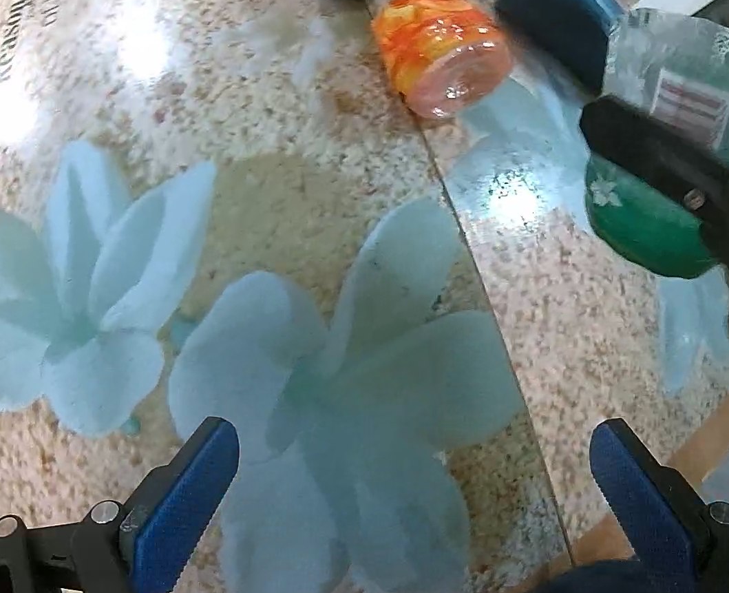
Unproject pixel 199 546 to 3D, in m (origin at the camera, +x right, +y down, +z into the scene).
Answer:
(-0.086, 0.122, 0.172)

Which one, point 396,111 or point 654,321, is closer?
point 396,111

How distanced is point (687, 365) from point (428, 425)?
0.225 meters

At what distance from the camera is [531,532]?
21.1 cm

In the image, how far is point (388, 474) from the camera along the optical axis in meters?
0.199

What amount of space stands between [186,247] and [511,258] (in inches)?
6.85

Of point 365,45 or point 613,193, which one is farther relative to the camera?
point 365,45

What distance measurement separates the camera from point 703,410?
0.846 feet

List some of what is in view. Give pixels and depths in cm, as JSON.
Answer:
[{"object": "orange cup", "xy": [440, 49], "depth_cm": 17.1}, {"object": "flower-print table", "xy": [166, 131], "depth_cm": 19.4}]

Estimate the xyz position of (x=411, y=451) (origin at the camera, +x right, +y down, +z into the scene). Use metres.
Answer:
(0.022, 0.078, 0.202)

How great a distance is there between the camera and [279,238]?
0.661 ft

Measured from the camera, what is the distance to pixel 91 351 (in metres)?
0.173

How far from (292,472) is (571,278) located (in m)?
0.194

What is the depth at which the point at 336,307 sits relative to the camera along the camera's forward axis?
0.667 ft

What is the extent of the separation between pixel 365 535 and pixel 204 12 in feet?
1.027

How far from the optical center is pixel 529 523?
212 millimetres

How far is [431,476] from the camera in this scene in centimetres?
20.3

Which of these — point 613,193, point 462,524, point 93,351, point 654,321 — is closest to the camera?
point 613,193
